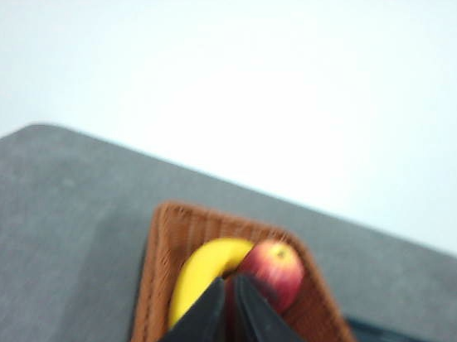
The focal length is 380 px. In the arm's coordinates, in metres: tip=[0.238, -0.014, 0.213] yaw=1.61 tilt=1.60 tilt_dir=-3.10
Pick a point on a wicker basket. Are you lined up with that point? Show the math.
Wicker basket: pixel (182, 226)
Spot straight below the gripper: below the picture
Error right in the picture ~ -0.017 m
Error up in the picture ~ 0.340 m
Picture right, in the arm's axes = (cos(yaw), sin(yaw)) = (cos(1.61), sin(1.61)) = (-0.039, 0.999)
Picture up, in the arm's axes = (-sin(yaw), cos(yaw)) = (-0.999, -0.039)
Move = error right * picture right + error up * picture up = -0.017 * (-0.039, 0.999) + 0.340 * (-0.999, -0.039) = (-0.339, -0.030) m
Goal = tip + move = (0.238, -0.014) + (-0.339, -0.030) = (-0.101, -0.044) m
Length of the move = sqrt((-0.339)**2 + (-0.030)**2) = 0.340 m
Lined up (within 0.02 m)? 0.340 >= 0.02, so no
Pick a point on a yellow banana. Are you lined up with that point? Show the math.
Yellow banana: pixel (219, 257)
Spot straight below the gripper: below the picture
Error right in the picture ~ 0.033 m
Error up in the picture ~ 0.277 m
Picture right, in the arm's axes = (cos(yaw), sin(yaw)) = (cos(1.61), sin(1.61)) = (-0.039, 0.999)
Picture up, in the arm's axes = (-sin(yaw), cos(yaw)) = (-0.999, -0.039)
Move = error right * picture right + error up * picture up = 0.033 * (-0.039, 0.999) + 0.277 * (-0.999, -0.039) = (-0.278, 0.022) m
Goal = tip + move = (0.238, -0.014) + (-0.278, 0.022) = (-0.040, 0.008) m
Length of the move = sqrt((-0.278)**2 + 0.022**2) = 0.279 m
Lined up (within 0.02 m)? 0.279 >= 0.02, so no
